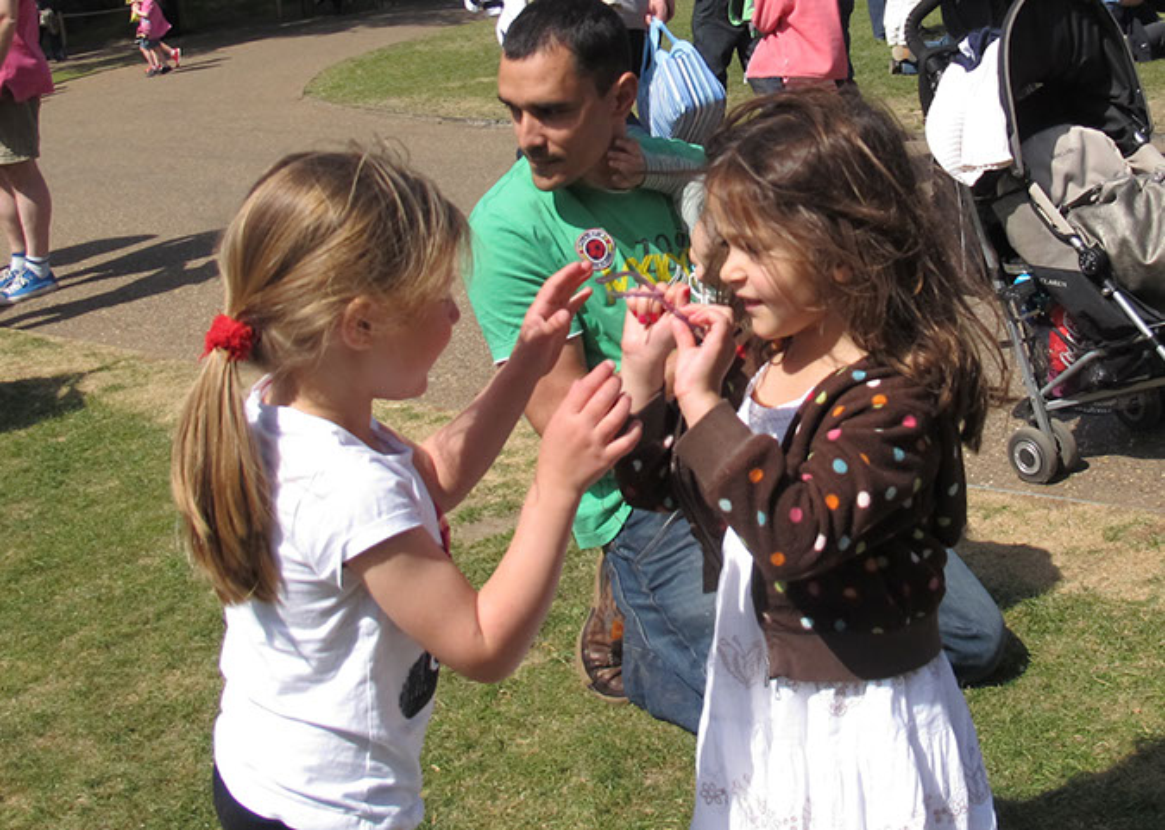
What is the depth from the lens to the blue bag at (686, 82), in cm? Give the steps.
Edges: (660, 20), (660, 138)
Real size across the line of sight ≈ 33.6 cm
Apparent size = 138 - 20 = 118 px
Focal length ≈ 1310 px
Distance = focal length · real size / apparent size = 1310 · 33.6 / 118 = 373.0 cm
